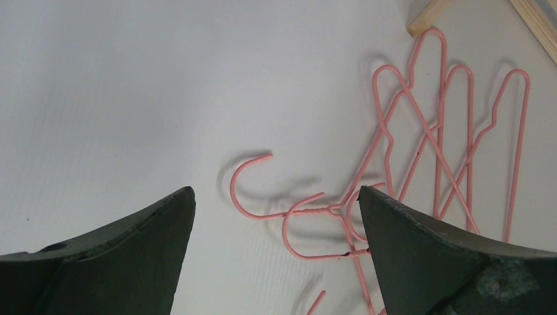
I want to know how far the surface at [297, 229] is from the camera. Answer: 259 mm
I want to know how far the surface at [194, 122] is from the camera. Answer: 238 mm
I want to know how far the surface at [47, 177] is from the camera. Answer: 208 mm
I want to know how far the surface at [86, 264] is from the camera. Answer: 66 mm
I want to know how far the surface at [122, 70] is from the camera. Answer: 224 mm
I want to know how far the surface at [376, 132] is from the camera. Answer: 284 mm
